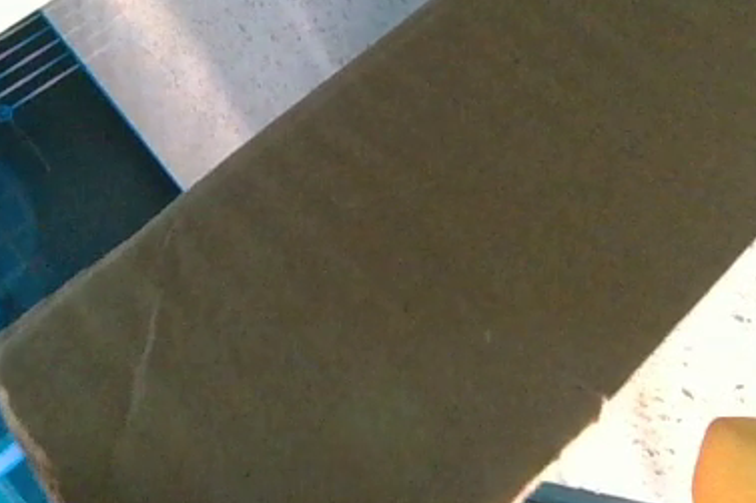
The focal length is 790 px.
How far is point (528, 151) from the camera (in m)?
0.10
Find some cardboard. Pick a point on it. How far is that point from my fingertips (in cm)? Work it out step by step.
Where the fingertips would meet: at (301, 459), depth ~ 9.3 cm
Cardboard: at (279, 409), depth ~ 8.7 cm
Ahead = object depth - fingertip depth = 8.7 - 9.3 = -0.6 cm
Right of the fingertips ~ -0.2 cm
Down from the fingertips ~ -0.8 cm
Distance = sqrt(ahead**2 + right**2 + down**2) = sqrt((-0.6)**2 + (-0.2)**2 + (-0.8)**2) = 1.0 cm
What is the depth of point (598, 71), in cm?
11.2
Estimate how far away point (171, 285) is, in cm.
9.3
